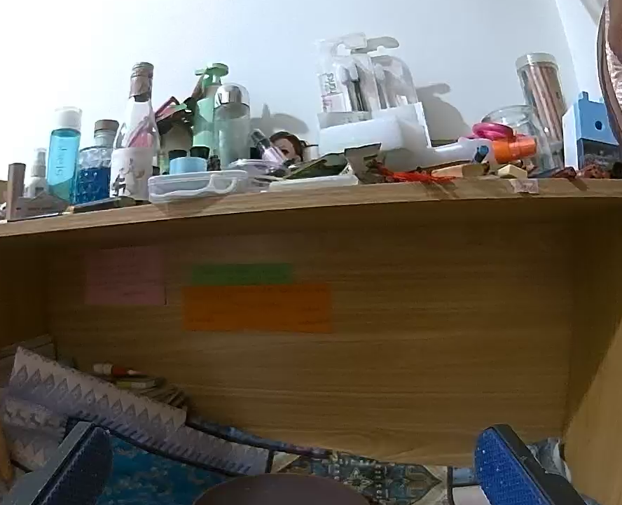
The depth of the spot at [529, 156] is 33.4 centimeters.
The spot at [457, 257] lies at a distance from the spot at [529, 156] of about 19.9 centimeters.
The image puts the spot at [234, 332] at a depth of 56.5 centimeters.
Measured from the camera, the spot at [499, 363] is 49.5 centimeters away.
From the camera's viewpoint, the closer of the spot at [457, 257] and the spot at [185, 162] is the spot at [185, 162].
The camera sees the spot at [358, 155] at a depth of 31.8 centimeters.
